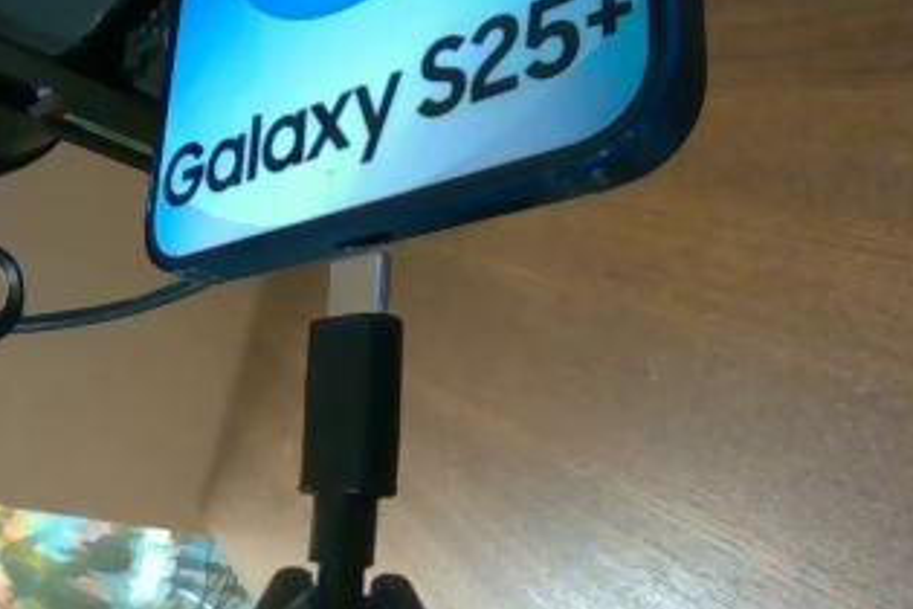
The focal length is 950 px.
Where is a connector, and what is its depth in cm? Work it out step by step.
Pixel: (357, 398)
Edges: (341, 575), (362, 256)
Size in the image = sqrt((362 - 341)**2 + (575 - 256)**2) = 320 px
Actual size ~ 3.4 cm
Depth = focal length * actual size / size in the image = 950 * 3.4 / 320 = 10.1 cm
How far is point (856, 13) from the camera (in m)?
0.33
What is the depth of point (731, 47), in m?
0.38
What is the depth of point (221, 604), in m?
2.65
